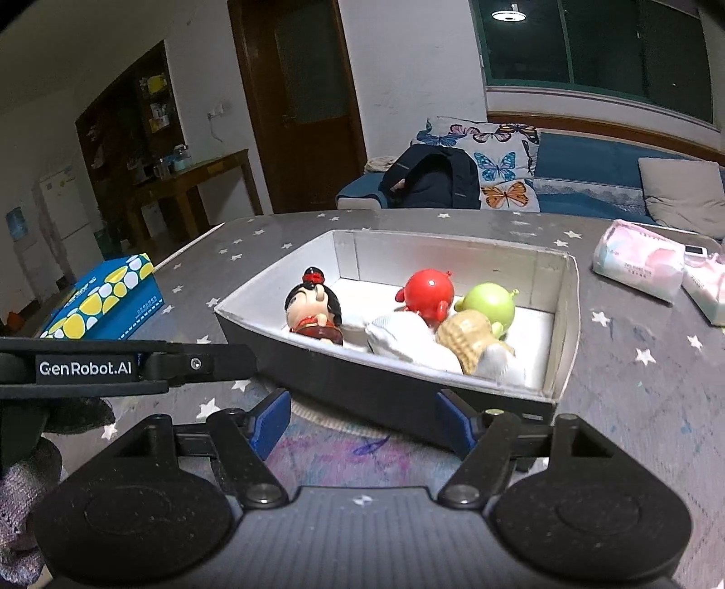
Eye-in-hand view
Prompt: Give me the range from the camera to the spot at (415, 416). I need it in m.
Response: Maybe 0.21 m.

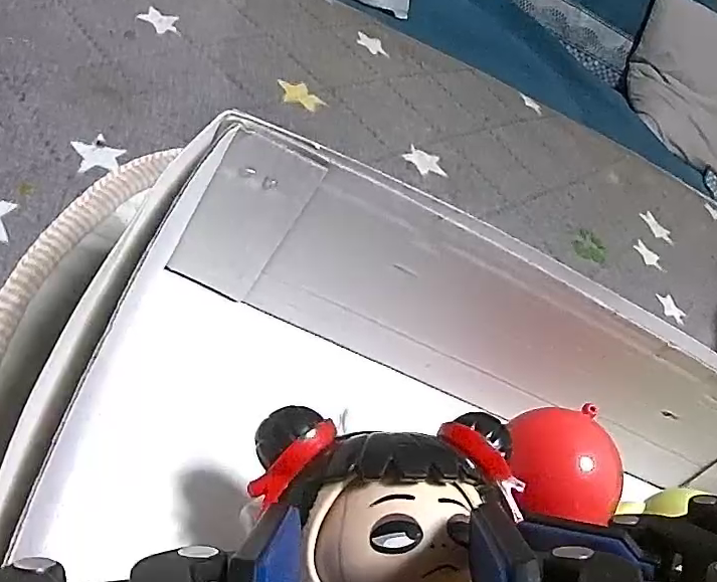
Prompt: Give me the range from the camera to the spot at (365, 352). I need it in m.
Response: Maybe 0.27 m.

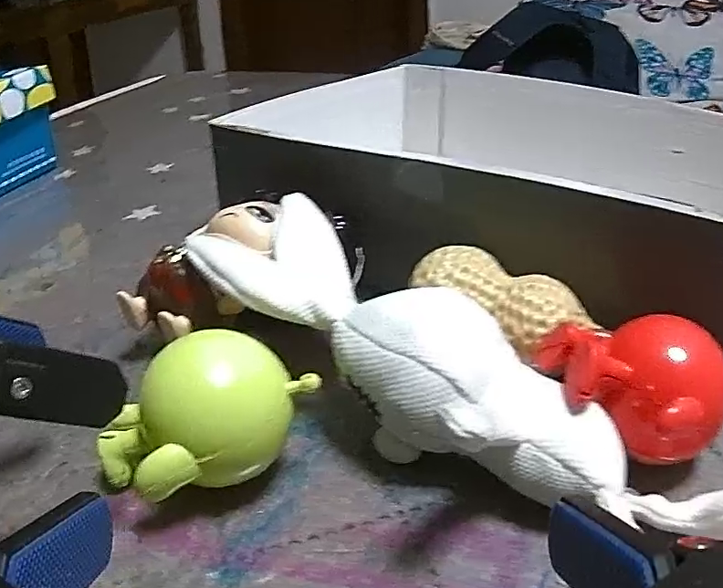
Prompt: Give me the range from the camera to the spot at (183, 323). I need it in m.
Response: Maybe 0.26 m.

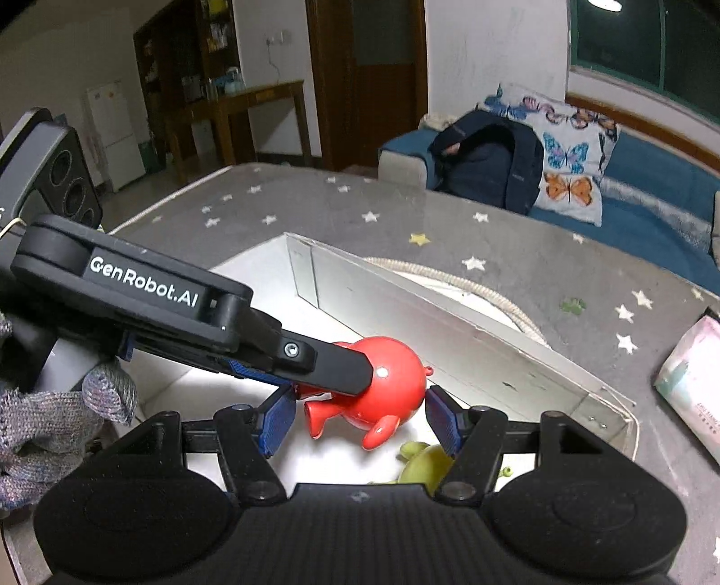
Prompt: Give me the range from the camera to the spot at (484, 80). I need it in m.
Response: Maybe 1.42 m.

